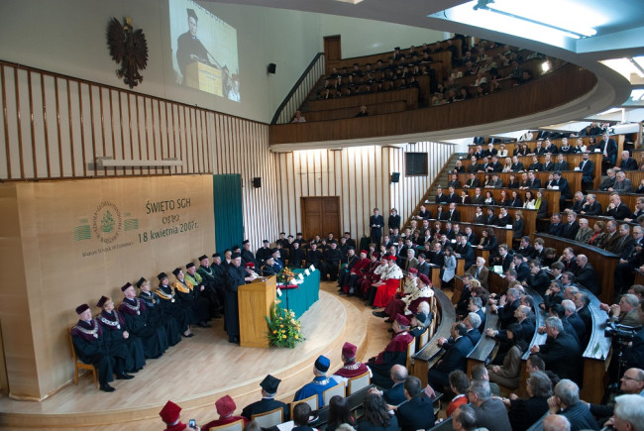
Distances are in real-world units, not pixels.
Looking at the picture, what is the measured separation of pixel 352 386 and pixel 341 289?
5627 mm

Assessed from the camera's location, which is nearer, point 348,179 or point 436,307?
point 436,307

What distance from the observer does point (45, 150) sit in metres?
5.73

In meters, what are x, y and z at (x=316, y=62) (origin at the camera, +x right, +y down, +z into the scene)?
(-0.21, -5.89, 15.77)

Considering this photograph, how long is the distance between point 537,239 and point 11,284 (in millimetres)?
8101

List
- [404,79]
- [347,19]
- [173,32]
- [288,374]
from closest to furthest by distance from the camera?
[288,374] → [173,32] → [404,79] → [347,19]

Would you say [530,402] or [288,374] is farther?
[288,374]

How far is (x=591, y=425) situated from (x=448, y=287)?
6.50 meters

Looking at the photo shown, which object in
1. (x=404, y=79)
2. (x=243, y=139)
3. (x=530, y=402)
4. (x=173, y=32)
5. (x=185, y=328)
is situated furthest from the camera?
(x=404, y=79)

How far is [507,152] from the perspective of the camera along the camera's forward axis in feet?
38.6

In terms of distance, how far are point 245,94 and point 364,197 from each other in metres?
4.62

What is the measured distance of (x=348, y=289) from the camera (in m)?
9.67

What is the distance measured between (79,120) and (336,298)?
18.8ft

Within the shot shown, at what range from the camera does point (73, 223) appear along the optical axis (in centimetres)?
572

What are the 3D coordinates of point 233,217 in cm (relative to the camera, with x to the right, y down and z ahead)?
(-223, 5, 1027)

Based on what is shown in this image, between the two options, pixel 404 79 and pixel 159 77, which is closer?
pixel 159 77

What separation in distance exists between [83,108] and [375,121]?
7413 mm

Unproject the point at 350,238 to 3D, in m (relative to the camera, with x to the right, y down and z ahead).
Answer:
(0.85, 0.68, 12.27)

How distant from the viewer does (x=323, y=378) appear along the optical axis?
4090mm

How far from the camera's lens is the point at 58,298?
17.8ft

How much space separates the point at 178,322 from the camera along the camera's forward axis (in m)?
6.80

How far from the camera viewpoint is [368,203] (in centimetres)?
1262

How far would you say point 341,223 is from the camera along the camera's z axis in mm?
13016
